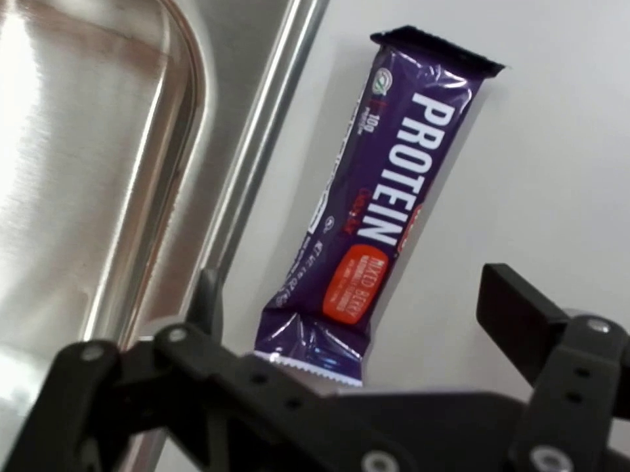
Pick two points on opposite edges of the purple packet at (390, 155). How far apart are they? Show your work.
Physical size ≈ 13.8 cm
Edges: (296, 367), (442, 40)
Apparent size = √((442 - 296)² + (367 - 40)²) = 358 px
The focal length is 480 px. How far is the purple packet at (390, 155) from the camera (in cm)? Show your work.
Distance from the camera = focal length × physical size / apparent size = 480 × 13.8 / 358 = 18.5 cm
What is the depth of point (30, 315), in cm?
34.3
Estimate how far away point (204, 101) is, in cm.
19.5
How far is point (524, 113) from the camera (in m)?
0.189
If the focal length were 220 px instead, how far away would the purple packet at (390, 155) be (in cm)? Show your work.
Distance from the camera = focal length × physical size / apparent size = 220 × 13.8 / 358 = 8.5 cm
